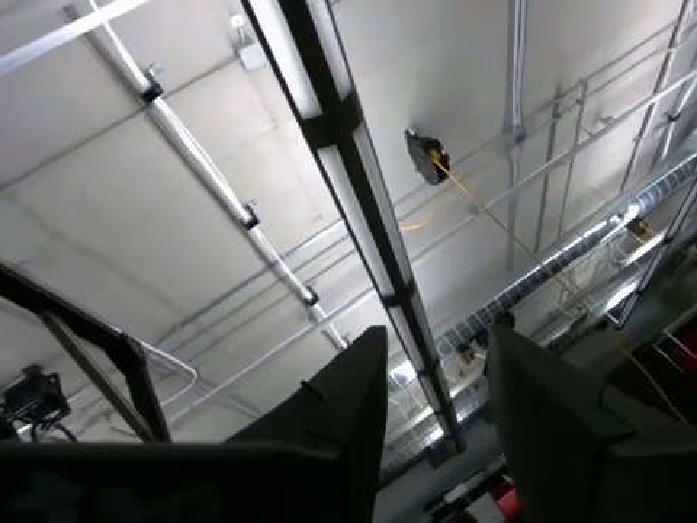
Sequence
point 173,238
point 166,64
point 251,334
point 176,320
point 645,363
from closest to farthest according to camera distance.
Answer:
point 166,64 → point 173,238 → point 176,320 → point 251,334 → point 645,363

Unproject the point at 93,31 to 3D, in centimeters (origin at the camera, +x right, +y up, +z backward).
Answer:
(-94.1, 85.5, -182.8)

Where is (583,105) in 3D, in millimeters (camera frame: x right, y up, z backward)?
(1912, 1272, -3662)

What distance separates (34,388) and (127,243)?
3.095ft

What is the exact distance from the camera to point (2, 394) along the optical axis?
272.7 centimetres

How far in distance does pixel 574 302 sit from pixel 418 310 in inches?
138.88

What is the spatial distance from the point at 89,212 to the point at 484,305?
11.875ft

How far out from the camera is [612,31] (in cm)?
325.6

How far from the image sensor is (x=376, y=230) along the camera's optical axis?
2110mm

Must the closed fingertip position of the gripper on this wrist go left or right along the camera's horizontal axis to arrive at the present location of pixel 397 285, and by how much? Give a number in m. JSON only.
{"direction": "right", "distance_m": 0.242}

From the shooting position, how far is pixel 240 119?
235.6cm

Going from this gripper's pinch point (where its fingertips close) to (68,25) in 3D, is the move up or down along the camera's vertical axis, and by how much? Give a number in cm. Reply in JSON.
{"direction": "up", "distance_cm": 86.1}

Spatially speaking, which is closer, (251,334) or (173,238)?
(173,238)

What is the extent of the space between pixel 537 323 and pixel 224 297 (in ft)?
13.09

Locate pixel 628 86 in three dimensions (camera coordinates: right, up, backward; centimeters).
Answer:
(238.7, 149.5, -379.6)

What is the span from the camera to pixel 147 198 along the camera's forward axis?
2406mm

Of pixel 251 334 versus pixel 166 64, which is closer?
pixel 166 64

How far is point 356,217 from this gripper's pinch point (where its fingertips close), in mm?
1925

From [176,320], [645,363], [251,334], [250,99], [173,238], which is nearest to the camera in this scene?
[250,99]

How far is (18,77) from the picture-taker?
182.6 cm

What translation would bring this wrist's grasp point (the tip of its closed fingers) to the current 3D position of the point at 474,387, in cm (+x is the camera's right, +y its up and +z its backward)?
(140.2, -139.9, -506.5)

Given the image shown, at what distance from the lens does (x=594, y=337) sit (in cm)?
552.3

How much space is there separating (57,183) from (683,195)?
5888 mm

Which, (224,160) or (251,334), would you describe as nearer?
(224,160)

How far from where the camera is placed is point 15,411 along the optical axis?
2.59m

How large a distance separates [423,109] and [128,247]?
1850 millimetres

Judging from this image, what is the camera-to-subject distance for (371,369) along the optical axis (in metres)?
0.08
